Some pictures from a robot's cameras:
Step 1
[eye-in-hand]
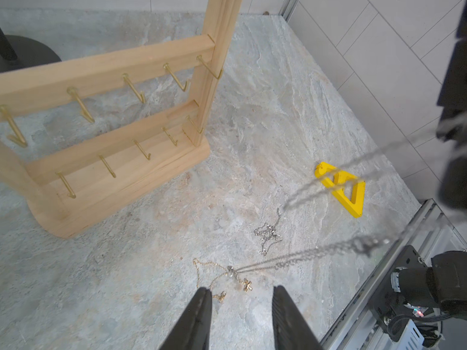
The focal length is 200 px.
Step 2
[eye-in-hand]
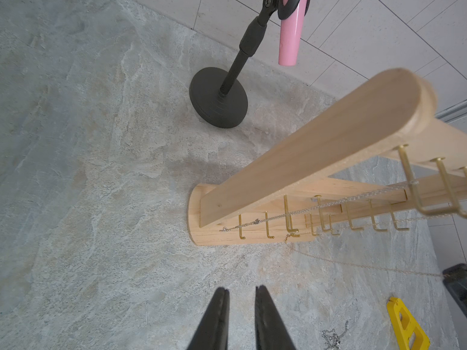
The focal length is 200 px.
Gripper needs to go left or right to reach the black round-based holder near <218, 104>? Left
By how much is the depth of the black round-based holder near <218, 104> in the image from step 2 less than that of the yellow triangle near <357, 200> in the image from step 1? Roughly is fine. 8 centimetres
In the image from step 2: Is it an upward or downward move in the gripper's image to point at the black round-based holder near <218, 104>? Up
